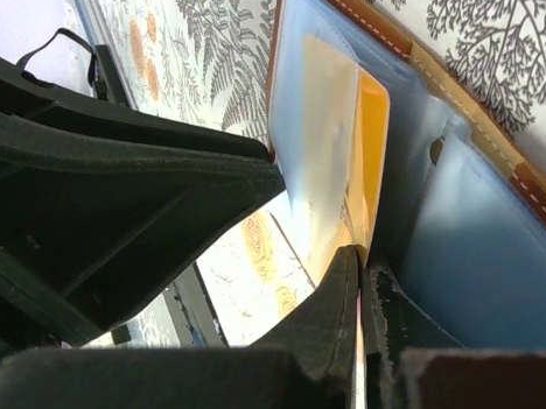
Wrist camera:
**Please determine whether the spot at (410, 4) is closer to the camera than the spot at (46, 204).**
Yes

**Compute the depth of the spot at (361, 146) in camera coordinates. Give it in m. Tell me briefly.**
The depth is 0.134 m.

**Would you say the spot at (138, 298) is behind the spot at (538, 138), depth-wise, from the camera's view?**
Yes

**Who's closer to the camera, the spot at (4, 233) or the spot at (516, 288)? Tell me briefly.**
The spot at (516, 288) is in front.

**Find the distance between the spot at (4, 233) and the spot at (410, 4). Give it in m. Tell me briefly.**
I'd say 0.121 m.

